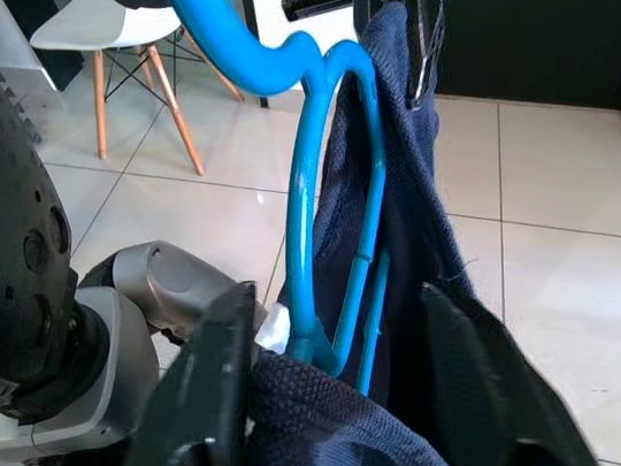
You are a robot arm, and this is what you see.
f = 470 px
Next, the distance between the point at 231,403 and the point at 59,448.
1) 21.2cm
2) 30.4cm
2
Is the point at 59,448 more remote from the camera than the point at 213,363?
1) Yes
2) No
1
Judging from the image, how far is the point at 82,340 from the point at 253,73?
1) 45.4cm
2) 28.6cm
2
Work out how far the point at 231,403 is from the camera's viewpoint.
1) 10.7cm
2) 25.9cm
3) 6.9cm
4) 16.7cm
3
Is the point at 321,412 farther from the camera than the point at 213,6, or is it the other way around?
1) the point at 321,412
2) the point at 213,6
1
